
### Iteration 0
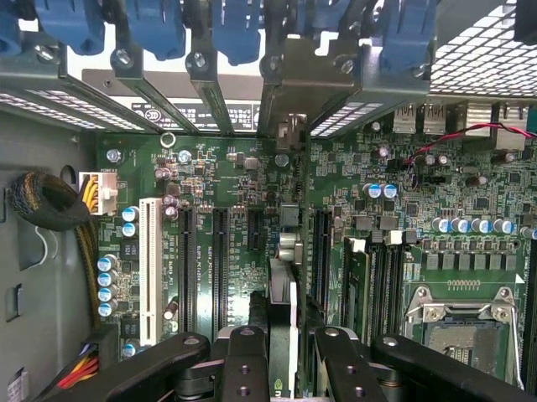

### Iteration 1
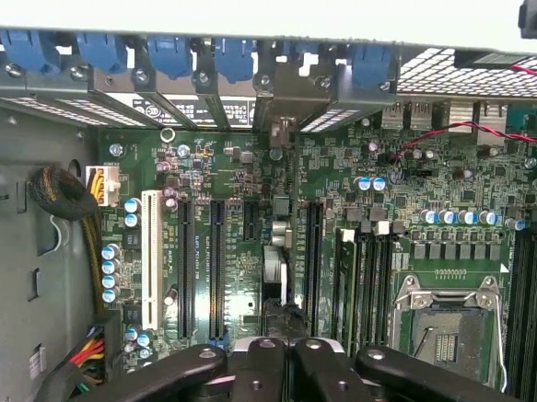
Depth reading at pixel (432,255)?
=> 9 in
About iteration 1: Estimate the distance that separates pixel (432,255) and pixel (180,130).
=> 7 in
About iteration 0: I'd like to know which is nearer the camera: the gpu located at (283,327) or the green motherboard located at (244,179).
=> the gpu
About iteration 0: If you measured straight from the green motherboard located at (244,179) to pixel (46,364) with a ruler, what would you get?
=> 6 in
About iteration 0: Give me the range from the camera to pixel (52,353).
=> 7 in
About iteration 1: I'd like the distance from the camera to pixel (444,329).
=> 10 in
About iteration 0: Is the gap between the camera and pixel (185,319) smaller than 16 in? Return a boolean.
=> true
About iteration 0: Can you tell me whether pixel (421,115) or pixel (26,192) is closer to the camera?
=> pixel (26,192)
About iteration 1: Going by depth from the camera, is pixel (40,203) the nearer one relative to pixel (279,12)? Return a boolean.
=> false
